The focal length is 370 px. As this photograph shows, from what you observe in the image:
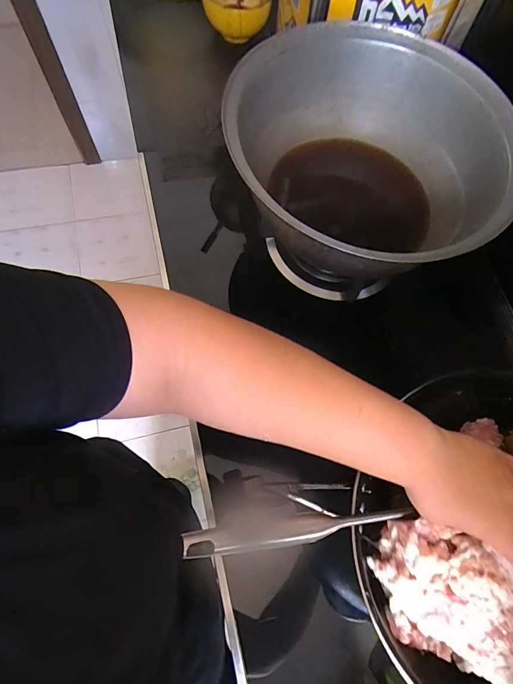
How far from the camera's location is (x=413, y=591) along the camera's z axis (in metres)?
0.312

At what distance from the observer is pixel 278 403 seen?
251mm

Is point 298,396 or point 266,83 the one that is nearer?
point 298,396

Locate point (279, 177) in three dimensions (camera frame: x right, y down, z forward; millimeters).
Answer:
(37, -256, 584)

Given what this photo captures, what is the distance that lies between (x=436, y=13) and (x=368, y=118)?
256 millimetres

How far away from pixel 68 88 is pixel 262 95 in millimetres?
1482

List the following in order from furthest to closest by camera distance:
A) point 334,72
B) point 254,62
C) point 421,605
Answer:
point 334,72, point 254,62, point 421,605

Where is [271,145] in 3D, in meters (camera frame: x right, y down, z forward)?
(0.023, -0.280, 0.535)

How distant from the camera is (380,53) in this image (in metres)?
0.499

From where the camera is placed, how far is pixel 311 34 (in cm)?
48.0

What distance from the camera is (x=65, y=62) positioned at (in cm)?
146.6

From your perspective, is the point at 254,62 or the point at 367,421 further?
the point at 254,62

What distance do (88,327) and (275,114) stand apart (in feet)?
1.374

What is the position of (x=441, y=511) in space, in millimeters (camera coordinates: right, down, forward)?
(143, 131, 279)

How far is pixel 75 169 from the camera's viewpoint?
167.2 cm

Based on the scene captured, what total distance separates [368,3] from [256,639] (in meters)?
1.183

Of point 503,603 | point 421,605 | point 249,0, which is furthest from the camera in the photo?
point 249,0

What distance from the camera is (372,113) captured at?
548mm

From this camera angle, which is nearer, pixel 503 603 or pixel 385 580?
pixel 503 603

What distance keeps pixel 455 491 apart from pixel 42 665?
0.265 m

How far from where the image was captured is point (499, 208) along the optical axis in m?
0.412

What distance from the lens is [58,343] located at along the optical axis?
0.766 ft
